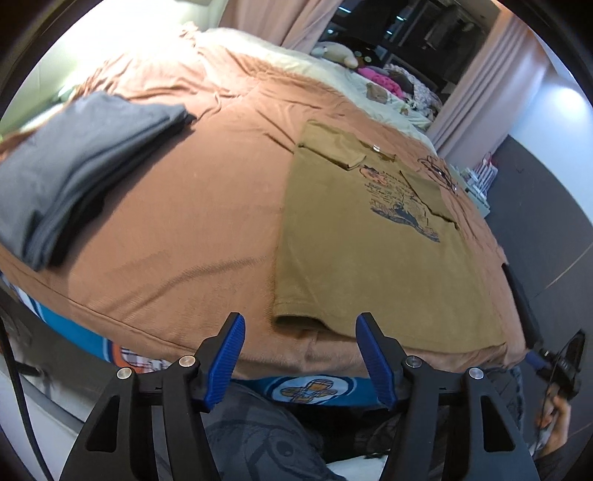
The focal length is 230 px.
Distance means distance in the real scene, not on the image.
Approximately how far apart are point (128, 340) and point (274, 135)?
468mm

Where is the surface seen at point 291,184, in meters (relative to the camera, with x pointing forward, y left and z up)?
(0.338, 0.010, 0.108)

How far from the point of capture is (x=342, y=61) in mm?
1234

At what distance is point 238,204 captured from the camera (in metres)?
0.276

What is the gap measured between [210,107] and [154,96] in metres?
0.175

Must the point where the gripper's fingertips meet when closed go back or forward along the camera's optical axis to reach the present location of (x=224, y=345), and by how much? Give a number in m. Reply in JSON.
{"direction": "back", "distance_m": 0.045}

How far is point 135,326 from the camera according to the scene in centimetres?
14.5

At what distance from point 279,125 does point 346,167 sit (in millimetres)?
212

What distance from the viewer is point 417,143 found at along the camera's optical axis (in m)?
1.010

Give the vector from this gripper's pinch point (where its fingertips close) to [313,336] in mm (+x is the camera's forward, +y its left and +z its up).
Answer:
(76, -15, -42)

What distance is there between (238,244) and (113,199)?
0.552 ft

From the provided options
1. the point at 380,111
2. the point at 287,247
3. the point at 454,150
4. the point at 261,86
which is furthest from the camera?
the point at 454,150

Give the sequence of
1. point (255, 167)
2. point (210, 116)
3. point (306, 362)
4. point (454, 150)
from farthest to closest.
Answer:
point (454, 150) > point (210, 116) > point (255, 167) > point (306, 362)

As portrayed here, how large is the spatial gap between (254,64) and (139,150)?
0.887 m

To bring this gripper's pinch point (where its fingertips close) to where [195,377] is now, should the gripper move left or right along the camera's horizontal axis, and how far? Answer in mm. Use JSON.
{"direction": "left", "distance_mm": 35}

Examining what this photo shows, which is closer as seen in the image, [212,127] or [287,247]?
[287,247]

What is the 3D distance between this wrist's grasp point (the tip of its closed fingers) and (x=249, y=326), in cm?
7.8

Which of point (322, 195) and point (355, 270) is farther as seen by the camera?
point (322, 195)

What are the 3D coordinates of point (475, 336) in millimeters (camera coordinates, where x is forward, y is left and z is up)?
(296, -314, -143)

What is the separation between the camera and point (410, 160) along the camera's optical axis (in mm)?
811

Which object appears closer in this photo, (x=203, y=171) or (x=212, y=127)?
(x=203, y=171)

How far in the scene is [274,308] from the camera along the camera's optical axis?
19.9cm

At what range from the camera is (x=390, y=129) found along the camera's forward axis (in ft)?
3.171

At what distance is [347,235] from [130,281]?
0.882 feet

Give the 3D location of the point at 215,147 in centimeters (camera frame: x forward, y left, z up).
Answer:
(34.2, 13.9, 18.4)

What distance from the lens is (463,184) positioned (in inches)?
56.43

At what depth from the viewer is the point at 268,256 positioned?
244 millimetres
